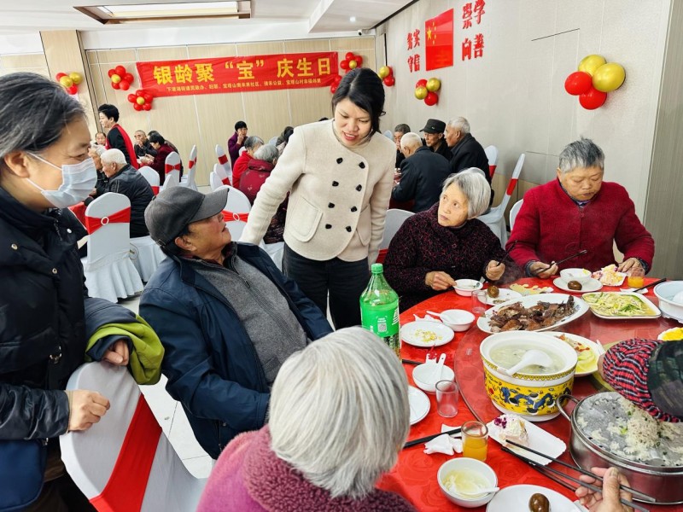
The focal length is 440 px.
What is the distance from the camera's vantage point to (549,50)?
12.9 feet

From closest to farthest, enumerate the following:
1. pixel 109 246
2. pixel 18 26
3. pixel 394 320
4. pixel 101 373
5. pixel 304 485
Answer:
1. pixel 304 485
2. pixel 101 373
3. pixel 394 320
4. pixel 109 246
5. pixel 18 26

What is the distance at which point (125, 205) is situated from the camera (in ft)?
11.2

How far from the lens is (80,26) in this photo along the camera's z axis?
8.28 metres

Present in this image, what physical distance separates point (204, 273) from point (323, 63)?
30.0 feet

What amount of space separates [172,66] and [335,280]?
881 centimetres

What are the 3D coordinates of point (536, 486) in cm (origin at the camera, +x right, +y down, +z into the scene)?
(37, 44, 85)

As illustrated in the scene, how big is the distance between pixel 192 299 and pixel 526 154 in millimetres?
4136

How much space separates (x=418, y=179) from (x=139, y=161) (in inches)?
197

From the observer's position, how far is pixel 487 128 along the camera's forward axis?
5.30 meters

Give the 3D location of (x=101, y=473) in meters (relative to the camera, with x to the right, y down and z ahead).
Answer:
(-0.47, 0.43, 0.87)

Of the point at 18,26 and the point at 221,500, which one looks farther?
the point at 18,26

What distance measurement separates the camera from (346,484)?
624 mm

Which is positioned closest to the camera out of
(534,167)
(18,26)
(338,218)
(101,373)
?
(101,373)

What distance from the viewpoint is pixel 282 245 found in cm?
359

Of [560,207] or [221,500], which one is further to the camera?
[560,207]

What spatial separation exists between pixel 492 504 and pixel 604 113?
344 centimetres

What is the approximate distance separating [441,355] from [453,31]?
221 inches

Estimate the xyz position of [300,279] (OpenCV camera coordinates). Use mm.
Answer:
(-193, 109, 2070)

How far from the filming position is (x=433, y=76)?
664cm

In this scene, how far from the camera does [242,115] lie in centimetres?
962

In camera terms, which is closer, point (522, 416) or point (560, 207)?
point (522, 416)

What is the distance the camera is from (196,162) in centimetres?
972
